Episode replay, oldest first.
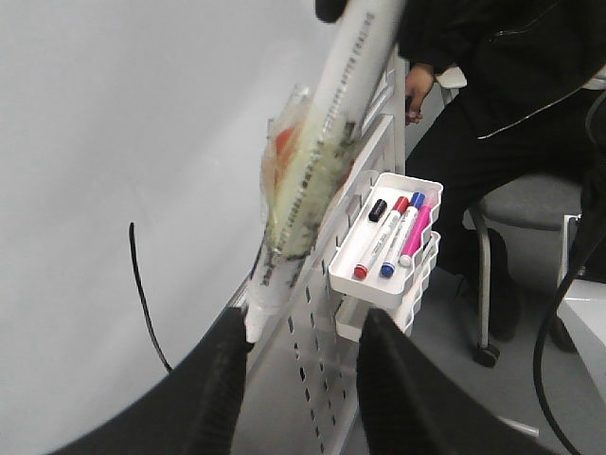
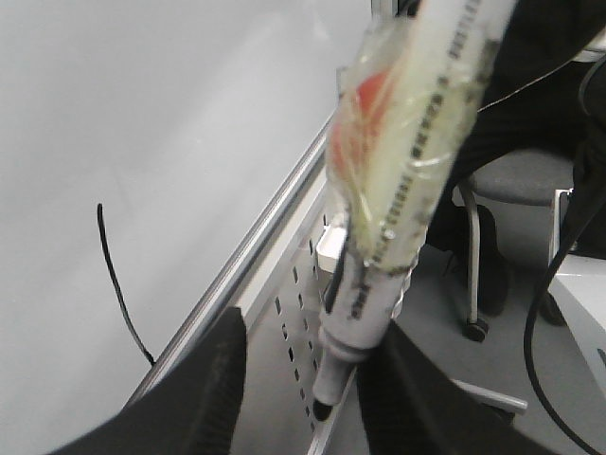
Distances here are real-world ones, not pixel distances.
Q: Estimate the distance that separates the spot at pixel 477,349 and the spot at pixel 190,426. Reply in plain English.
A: The actual distance between the spot at pixel 477,349 and the spot at pixel 190,426 is close to 119.0 cm.
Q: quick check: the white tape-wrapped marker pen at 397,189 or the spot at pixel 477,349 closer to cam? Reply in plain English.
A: The white tape-wrapped marker pen at 397,189 and the spot at pixel 477,349 differ in depth, and the closer of them is the white tape-wrapped marker pen at 397,189.
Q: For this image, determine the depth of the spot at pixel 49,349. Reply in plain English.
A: Looking through the camera, the spot at pixel 49,349 is about 21.3 cm away.
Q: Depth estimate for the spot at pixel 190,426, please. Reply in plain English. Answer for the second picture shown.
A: The spot at pixel 190,426 is at a depth of 7.4 cm.
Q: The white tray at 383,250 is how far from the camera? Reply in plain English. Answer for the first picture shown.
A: The white tray at 383,250 appears at a camera distance of 55.6 cm.
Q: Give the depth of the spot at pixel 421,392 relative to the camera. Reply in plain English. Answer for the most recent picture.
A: From where the picture was taken, the spot at pixel 421,392 is about 8.0 cm away.
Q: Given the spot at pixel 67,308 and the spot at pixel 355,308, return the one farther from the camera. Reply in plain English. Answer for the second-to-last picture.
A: Of the pair the spot at pixel 67,308 and the spot at pixel 355,308, the one farther out is the spot at pixel 355,308.
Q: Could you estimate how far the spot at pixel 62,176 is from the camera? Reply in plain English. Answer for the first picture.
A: Measured from the camera, the spot at pixel 62,176 is 19.9 cm away.
